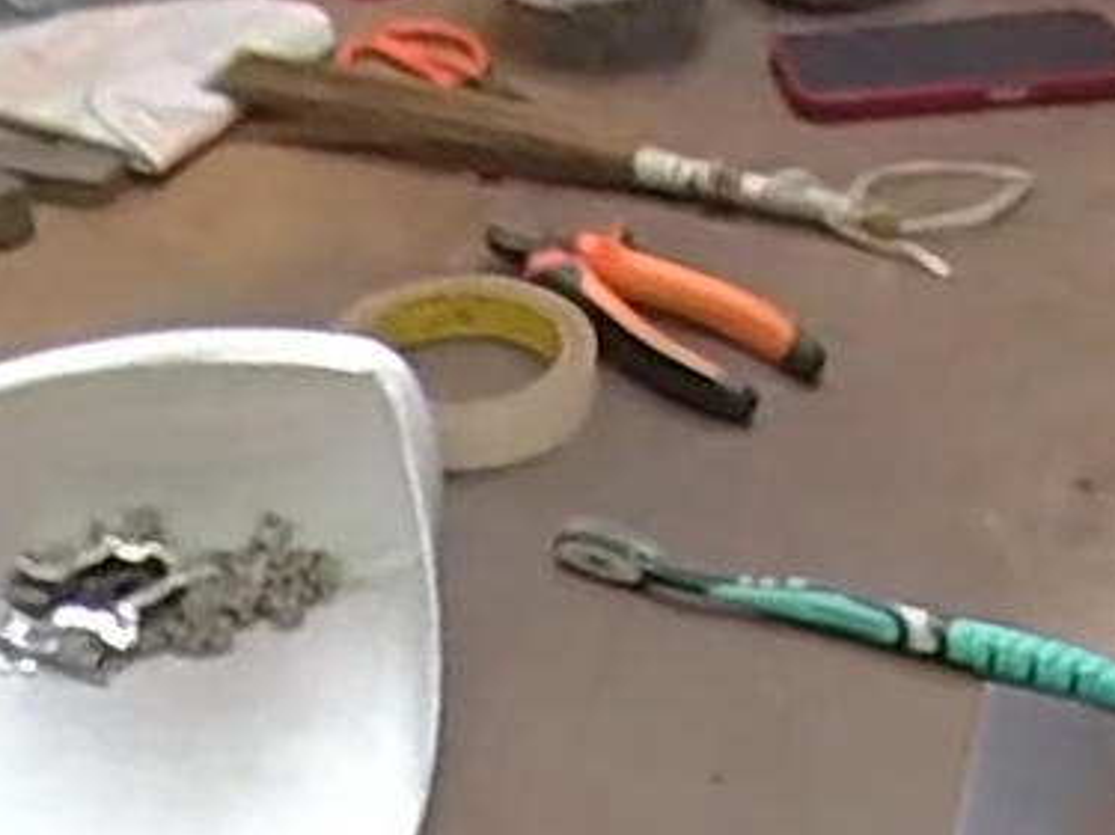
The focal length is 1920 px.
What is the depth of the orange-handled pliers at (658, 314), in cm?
72.4
